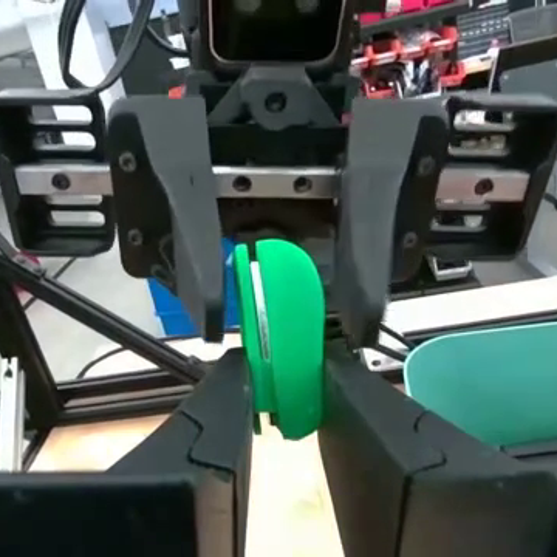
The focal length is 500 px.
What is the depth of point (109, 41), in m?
4.410
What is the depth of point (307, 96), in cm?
17.0
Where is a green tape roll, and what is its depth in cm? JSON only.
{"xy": [280, 355], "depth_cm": 9.2}
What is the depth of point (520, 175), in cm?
16.7
